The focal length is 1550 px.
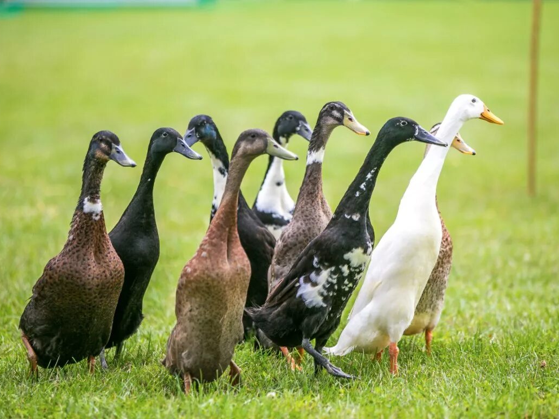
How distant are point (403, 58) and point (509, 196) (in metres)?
22.8

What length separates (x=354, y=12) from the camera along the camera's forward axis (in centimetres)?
5777

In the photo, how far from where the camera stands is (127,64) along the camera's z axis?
44810 mm

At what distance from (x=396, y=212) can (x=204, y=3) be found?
44.4 m

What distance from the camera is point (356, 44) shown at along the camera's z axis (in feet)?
159

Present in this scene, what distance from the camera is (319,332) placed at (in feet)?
30.2

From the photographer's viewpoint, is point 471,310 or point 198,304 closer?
point 198,304

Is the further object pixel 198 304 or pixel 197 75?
pixel 197 75

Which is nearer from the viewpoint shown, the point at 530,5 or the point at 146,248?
the point at 146,248

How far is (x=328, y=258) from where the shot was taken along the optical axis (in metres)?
8.80

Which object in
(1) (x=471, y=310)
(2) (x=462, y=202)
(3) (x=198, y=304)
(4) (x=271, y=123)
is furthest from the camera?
(4) (x=271, y=123)

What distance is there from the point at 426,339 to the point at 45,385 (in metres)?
3.00

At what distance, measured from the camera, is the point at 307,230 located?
32.5ft

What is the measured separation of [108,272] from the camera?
340 inches

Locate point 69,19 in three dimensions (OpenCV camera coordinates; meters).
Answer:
(-8.06, -7.32, 59.80)

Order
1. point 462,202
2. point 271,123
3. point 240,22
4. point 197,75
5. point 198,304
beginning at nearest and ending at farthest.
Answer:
point 198,304, point 462,202, point 271,123, point 197,75, point 240,22

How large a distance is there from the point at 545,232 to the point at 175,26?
37.6 metres

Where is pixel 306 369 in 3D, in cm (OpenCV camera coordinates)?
(16, 97, 947)

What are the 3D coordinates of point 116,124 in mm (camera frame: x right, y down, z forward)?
(-3338, -1741, 31803)

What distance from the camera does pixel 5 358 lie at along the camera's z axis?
394 inches

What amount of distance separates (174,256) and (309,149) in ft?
19.9

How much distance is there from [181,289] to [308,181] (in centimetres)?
189

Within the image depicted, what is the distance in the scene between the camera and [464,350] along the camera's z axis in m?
10.3
